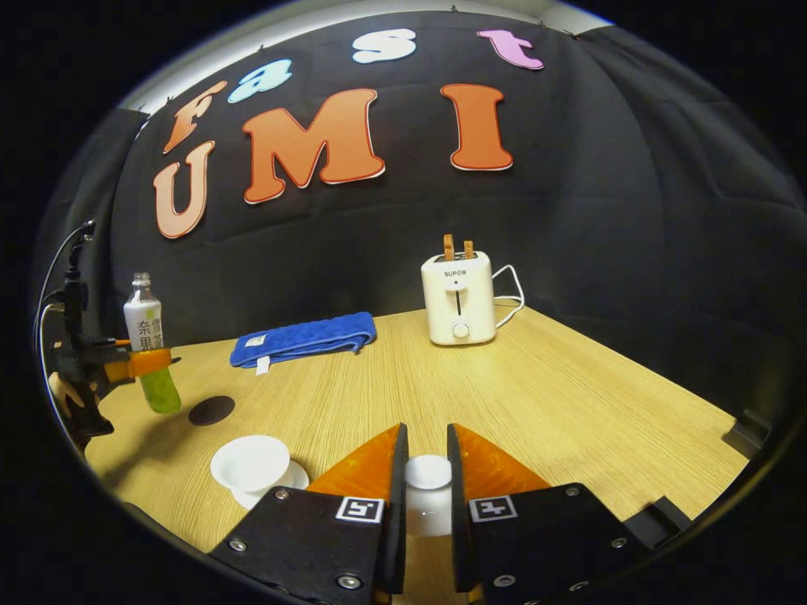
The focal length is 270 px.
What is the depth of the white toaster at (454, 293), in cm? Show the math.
Actual size ≈ 12.9 cm
Edges: (425, 296), (492, 291)
Apparent size = sqrt((492 - 425)^2 + (296 - 291)^2) = 67 px
Depth = focal length * actual size / apparent size = 270 * 12.9 / 67 = 52.0 cm
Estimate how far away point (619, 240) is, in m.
0.575
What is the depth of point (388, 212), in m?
0.669
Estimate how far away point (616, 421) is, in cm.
21.7
